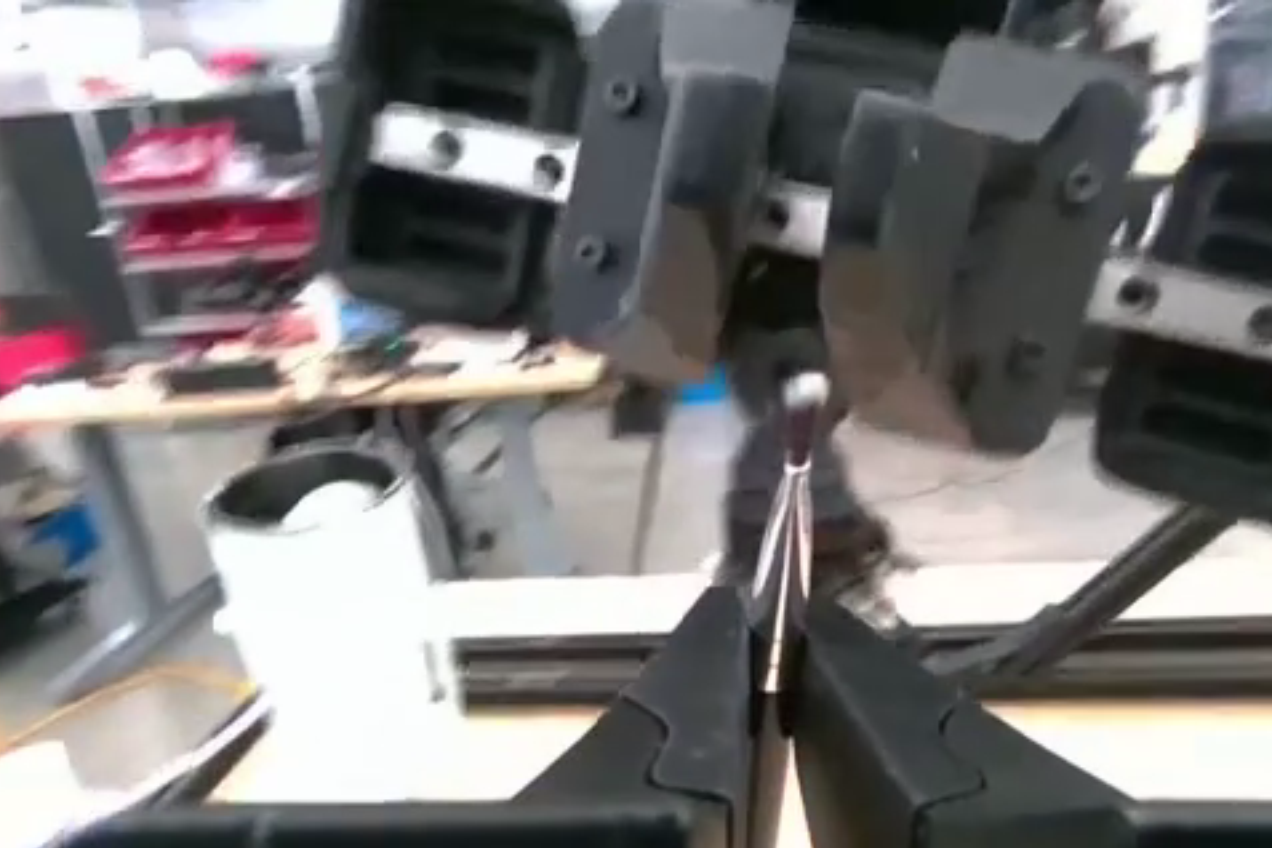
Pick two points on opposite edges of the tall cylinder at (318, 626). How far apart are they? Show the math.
Actual span ≈ 10.7 cm
Endpoints: (236, 638), (436, 609)
Span in the image = √((436 − 236)² + (638 − 609)²) = 202 px
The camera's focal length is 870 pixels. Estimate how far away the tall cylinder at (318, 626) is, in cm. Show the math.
Depth = focal length × actual span ÷ span in the image = 870 × 10.7 ÷ 202 = 46.1 cm
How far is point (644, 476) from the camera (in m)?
3.40
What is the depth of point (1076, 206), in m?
0.13
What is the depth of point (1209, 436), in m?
0.15
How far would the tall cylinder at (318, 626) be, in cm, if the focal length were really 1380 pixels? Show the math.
Depth = focal length × actual span ÷ span in the image = 1380 × 10.7 ÷ 202 = 73.1 cm
